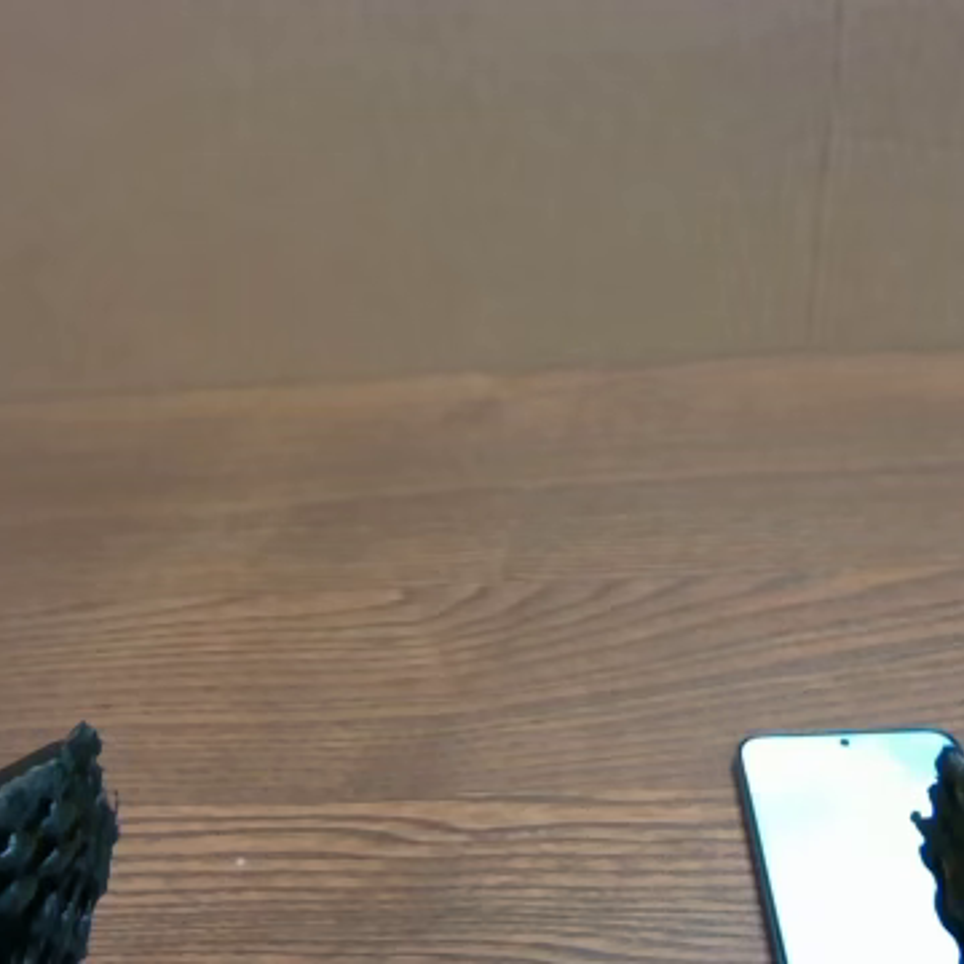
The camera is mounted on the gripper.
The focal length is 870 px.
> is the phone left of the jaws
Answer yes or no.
no
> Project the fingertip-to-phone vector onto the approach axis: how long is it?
150 mm
